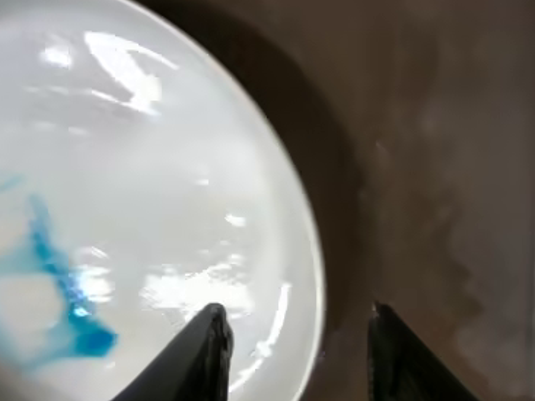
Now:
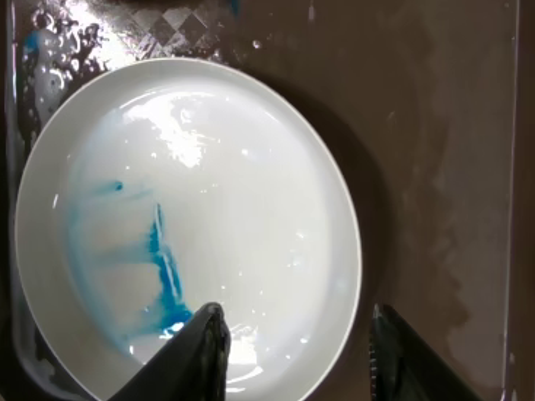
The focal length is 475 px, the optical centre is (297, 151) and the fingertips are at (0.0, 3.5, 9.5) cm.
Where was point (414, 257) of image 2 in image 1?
[400, 238]
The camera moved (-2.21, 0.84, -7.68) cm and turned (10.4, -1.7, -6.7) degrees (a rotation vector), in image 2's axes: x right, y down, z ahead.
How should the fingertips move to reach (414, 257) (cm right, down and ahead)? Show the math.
Same point in image 1: (400, 238)
Lens distortion: small
With the camera's turn undone = (400, 238) rotated by (-10.4, 1.7, 6.7) degrees = (404, 345)
Parallax in y = 345 - 257 = 88 px
Pixels from centre = 345 - 151 = 194 px
Depth = (focal length * move down - pixels from centre * move ahead) / parallax = (475 * 0.84 - 194 * (-7.68)) / 88 = (399 - (-1489.92)) / 88 = 1888.92 / 88 = 21.5 cm
Right of the camera = (x - centre x) * depth / focal length = (414 - 297) * 21.5 / 475 = 5.3 cm
Down from the camera = (y - centre y) * depth / focal length = (257 - 151) * 21.5 / 475 = 4.8 cm
From the fingertips = (right, down, depth) - fingertips = (5.3, 4.8, 21.5) - (0.0, 3.5, 9.5) = (5.3, 1.3, 12.0) cm
Would closing now pinch that exact spot? no
